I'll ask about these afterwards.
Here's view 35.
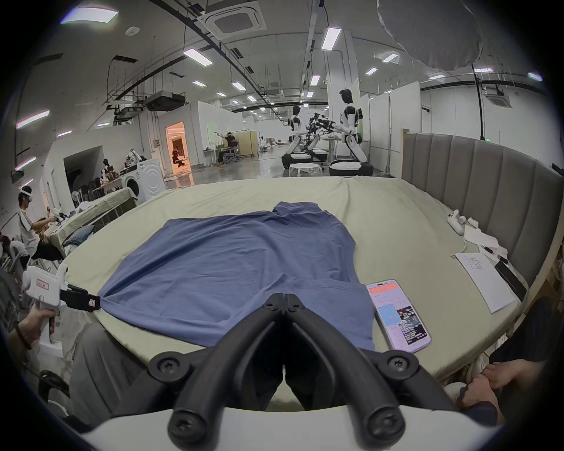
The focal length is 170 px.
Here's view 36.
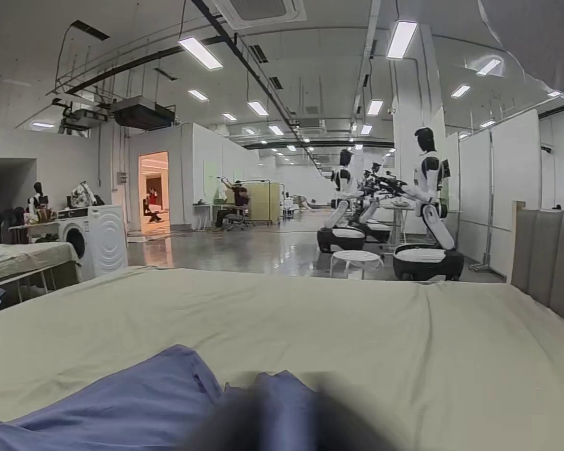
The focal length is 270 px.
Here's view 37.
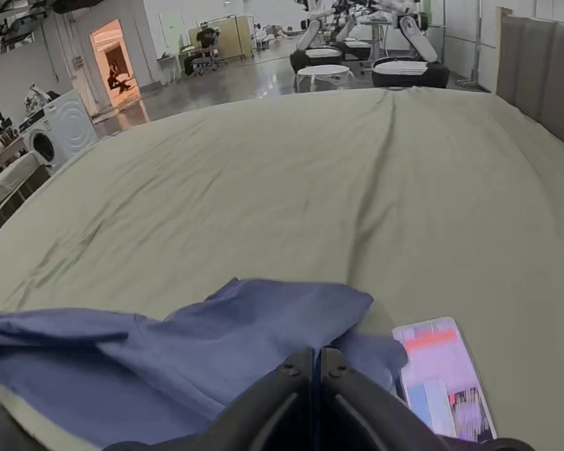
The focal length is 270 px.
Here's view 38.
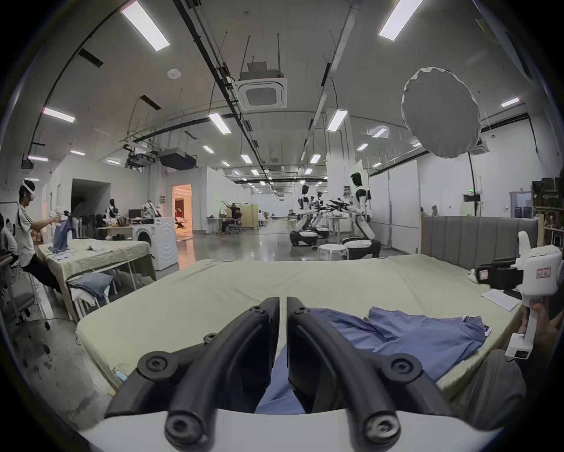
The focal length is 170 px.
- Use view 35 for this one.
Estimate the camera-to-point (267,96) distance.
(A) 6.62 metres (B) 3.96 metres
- (A)
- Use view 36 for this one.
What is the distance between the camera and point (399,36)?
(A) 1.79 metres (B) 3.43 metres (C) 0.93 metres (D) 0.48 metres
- (B)
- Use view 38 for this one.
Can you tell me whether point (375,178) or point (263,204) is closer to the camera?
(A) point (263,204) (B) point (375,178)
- (B)
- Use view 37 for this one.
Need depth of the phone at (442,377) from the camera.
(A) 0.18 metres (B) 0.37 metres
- (A)
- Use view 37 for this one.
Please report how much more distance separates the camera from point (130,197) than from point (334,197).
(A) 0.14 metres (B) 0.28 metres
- (A)
